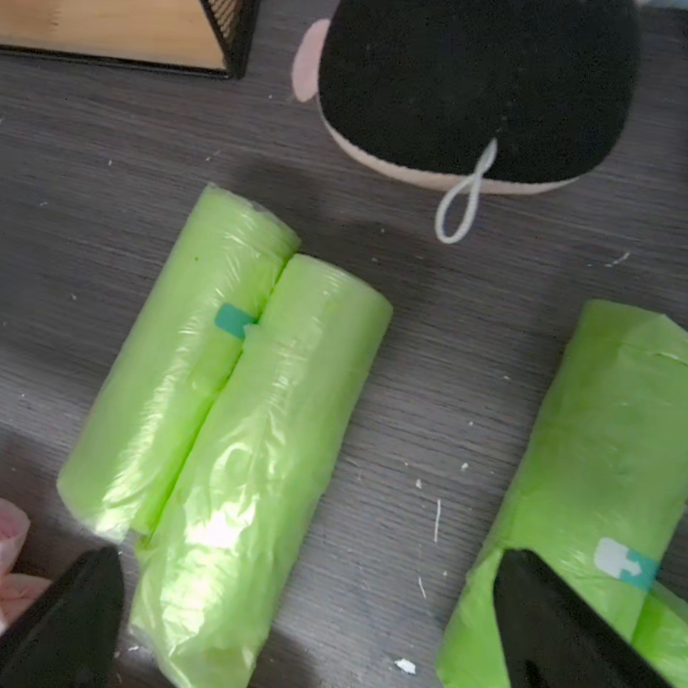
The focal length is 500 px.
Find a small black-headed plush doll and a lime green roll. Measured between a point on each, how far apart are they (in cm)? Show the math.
Small black-headed plush doll: pixel (469, 69), depth ≈ 15.4 cm
Lime green roll: pixel (646, 405), depth ≈ 16.6 cm
Difference in the image plane ≈ 11.8 cm
Depth difference = 16.6 - 15.4 = 1.2 cm
Distance = sqrt(difference in the image plane^2 + depth difference^2) = sqrt(11.8^2 + 1.2^2) = 11.9 cm
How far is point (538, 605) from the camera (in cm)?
8.0
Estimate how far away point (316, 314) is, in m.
0.193
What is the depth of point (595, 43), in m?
0.153
